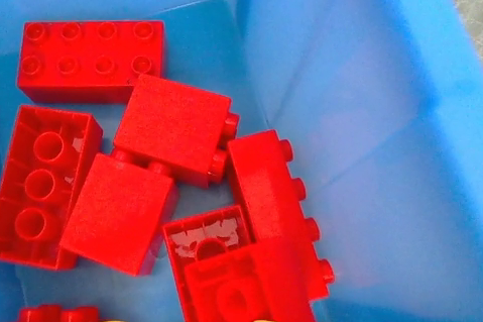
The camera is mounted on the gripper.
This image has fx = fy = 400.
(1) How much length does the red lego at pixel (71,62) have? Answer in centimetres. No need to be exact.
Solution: 6 cm
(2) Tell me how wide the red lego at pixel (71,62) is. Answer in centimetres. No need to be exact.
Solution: 3 cm
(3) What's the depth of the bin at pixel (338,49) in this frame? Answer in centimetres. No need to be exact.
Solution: 10 cm
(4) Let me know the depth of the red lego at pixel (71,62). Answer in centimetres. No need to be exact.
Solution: 17 cm
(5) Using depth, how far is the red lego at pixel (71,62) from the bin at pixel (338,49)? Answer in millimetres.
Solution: 115 mm
